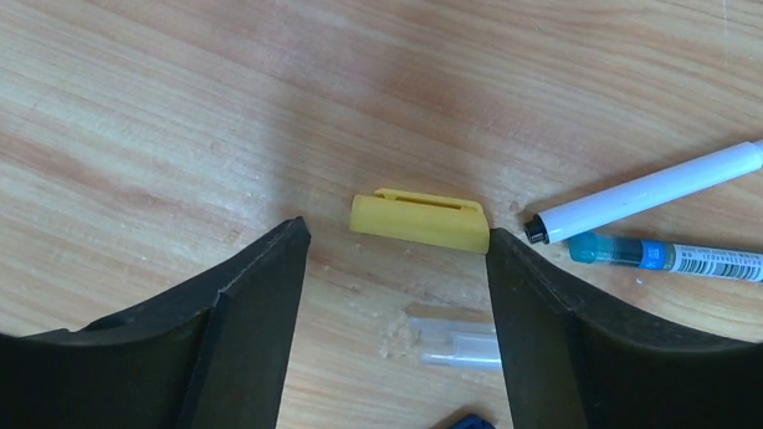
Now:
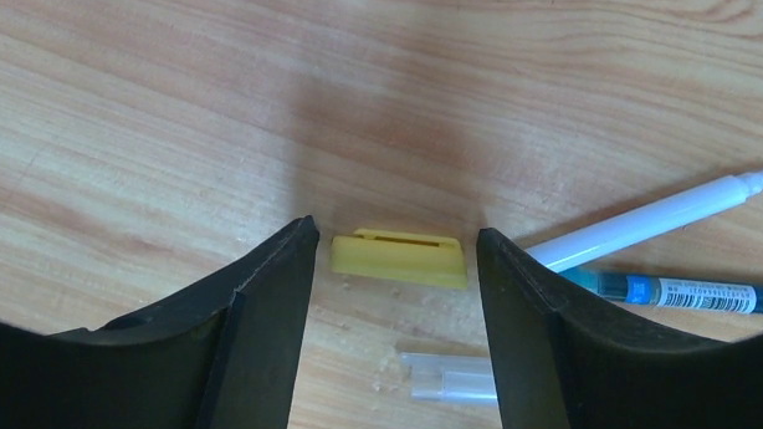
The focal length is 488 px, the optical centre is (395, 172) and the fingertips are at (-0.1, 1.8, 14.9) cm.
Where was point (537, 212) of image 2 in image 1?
[554, 174]
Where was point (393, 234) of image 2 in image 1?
[414, 195]
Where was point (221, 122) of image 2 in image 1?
[237, 71]
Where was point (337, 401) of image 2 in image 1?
[343, 366]
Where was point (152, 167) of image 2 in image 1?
[162, 116]
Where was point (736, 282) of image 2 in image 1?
[747, 250]
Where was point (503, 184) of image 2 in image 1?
[522, 145]
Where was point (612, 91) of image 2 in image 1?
[633, 53]
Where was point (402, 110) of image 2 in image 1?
[422, 64]
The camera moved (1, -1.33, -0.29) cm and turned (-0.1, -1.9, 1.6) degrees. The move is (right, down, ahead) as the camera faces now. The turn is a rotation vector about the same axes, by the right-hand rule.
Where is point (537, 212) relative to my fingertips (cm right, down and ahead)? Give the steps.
In image 1: (554, 174)
Lens distortion: small
Corrected for the turn = (554, 174) rotated by (0.1, 1.9, -1.6) degrees = (572, 168)
Parallax in y = 168 - 212 = -44 px
Pixels from centre = 168 - 172 = -4 px
Depth = (focal length × move down - pixels from centre × move ahead) / parallax = (488 × (-1.33) - (-4) × (-0.29)) / (-44) = (-649.04 - 1.16) / (-44) = -650.2 / (-44) = 14.8 cm
Right of the camera = (x - centre x) × depth / focal length = (537 - 395) × 14.8 / 488 = 4.3 cm
Down from the camera = (y - centre y) × depth / focal length = (212 - 172) × 14.8 / 488 = 1.2 cm
From the fingertips = (right, down, depth) - fingertips = (4.3, 1.2, 14.8) - (-0.1, 1.8, 14.9) = (4.4, -0.6, -0.1) cm
Between the fingers? maybe
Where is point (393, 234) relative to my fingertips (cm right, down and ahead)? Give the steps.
In image 1: (414, 195)
Lens distortion: small
Corrected for the turn = (414, 195) rotated by (0.1, 1.9, -1.6) degrees = (431, 193)
Parallax in y = 193 - 234 = -41 px
Pixels from centre = 193 - 172 = 21 px
Depth = (focal length × move down - pixels from centre × move ahead) / parallax = (488 × (-1.33) - 21 × (-0.29)) / (-41) = (-649.04 - (-6.09)) / (-41) = -642.95 / (-41) = 15.7 cm
Right of the camera = (x - centre x) × depth / focal length = (393 - 395) × 15.7 / 488 = -0.1 cm
Down from the camera = (y - centre y) × depth / focal length = (234 - 172) × 15.7 / 488 = 2.0 cm
From the fingertips = (right, down, depth) - fingertips = (-0.1, 2.0, 15.7) - (-0.1, 1.8, 14.9) = (0.0, 0.2, 0.8) cm
Between the fingers? yes
